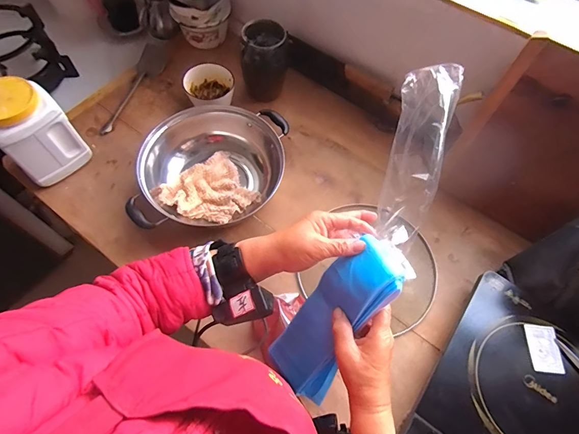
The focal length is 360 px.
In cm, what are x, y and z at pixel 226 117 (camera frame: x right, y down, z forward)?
(-12.9, -20.5, 73.5)

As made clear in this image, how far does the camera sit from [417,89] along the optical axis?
0.459 metres

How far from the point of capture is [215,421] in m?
0.235

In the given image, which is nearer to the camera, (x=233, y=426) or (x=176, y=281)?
(x=233, y=426)

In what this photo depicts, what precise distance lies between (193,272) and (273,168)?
14.79 inches

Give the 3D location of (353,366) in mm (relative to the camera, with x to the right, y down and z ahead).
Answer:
(68, 158, 378)

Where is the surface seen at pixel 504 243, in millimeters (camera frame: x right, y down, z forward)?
(432, 53, 719)

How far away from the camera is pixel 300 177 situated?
0.761 metres

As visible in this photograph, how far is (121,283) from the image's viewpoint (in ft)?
1.307

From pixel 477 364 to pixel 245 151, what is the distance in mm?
546

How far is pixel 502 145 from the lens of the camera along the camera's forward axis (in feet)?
2.118

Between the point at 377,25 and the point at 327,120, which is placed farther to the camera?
the point at 377,25

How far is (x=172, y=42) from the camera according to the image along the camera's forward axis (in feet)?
2.941

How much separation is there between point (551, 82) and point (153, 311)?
663 millimetres

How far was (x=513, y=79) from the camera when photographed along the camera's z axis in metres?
0.581

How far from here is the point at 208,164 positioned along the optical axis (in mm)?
732

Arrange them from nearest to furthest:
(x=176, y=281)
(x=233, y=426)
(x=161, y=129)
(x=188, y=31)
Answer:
(x=233, y=426) → (x=176, y=281) → (x=161, y=129) → (x=188, y=31)

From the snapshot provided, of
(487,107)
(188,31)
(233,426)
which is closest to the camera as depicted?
(233,426)

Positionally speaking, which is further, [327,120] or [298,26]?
[298,26]

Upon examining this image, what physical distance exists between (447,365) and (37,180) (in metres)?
0.789

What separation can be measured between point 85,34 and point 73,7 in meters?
0.082

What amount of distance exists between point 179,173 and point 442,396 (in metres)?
0.605

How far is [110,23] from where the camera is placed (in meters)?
0.985
